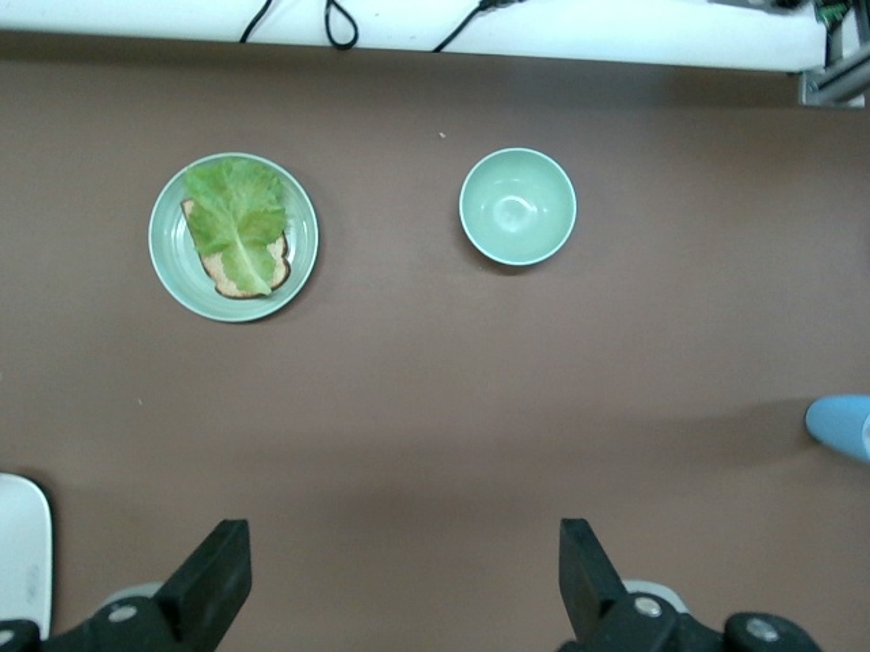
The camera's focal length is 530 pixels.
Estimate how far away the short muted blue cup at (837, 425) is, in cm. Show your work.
Real size ≈ 6.6 cm
Endpoints: (837, 395), (837, 450)
Size in pixels = 450 − 395 = 55 px
Distance from the camera = focal length × real size ÷ size in pixels = 530 × 6.6 ÷ 55 = 63.6 cm
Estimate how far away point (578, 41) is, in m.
0.663
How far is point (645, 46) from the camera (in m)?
0.665
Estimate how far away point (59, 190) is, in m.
0.639
